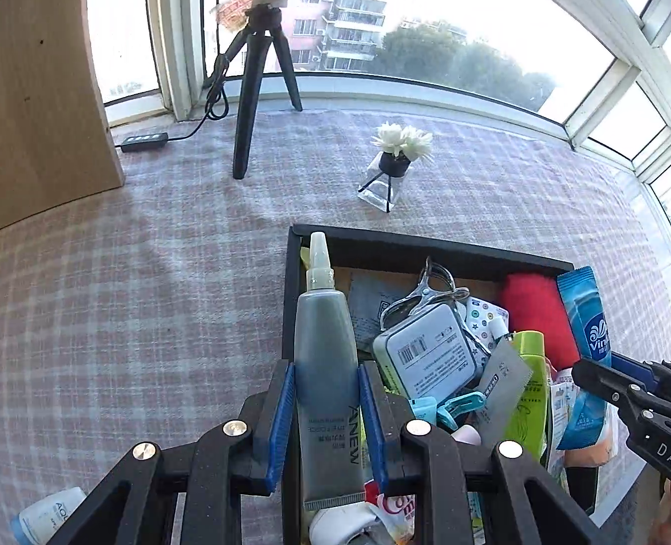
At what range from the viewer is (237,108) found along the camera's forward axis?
0.324m

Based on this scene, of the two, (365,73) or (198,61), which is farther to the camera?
(365,73)

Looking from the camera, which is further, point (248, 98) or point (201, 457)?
point (248, 98)

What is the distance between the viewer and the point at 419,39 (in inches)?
17.31

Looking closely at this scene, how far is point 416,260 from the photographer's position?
0.846 feet

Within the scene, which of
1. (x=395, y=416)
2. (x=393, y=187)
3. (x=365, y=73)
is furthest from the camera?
(x=365, y=73)

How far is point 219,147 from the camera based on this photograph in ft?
0.976

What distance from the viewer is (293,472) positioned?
15.9 cm

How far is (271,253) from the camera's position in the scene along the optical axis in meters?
0.256

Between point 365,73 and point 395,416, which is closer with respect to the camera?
point 395,416

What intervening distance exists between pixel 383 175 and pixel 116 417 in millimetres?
321

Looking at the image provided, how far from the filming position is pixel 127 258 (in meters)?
0.227

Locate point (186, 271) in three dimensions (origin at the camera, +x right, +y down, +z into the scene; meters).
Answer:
(-0.124, -0.002, 0.235)

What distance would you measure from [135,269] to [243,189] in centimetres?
12.6

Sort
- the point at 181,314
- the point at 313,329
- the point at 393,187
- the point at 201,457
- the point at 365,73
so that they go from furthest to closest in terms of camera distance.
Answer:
1. the point at 365,73
2. the point at 393,187
3. the point at 181,314
4. the point at 313,329
5. the point at 201,457

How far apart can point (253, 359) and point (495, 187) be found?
0.343 m

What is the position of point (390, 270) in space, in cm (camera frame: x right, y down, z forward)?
(4.8, -0.2, 26.9)

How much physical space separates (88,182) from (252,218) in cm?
19.4

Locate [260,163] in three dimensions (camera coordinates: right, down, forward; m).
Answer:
(-0.077, -0.115, 0.299)

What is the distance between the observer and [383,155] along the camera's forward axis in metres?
0.266

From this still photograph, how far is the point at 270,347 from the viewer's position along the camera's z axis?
0.223m

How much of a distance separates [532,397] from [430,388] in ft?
0.262

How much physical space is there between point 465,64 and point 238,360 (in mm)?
653
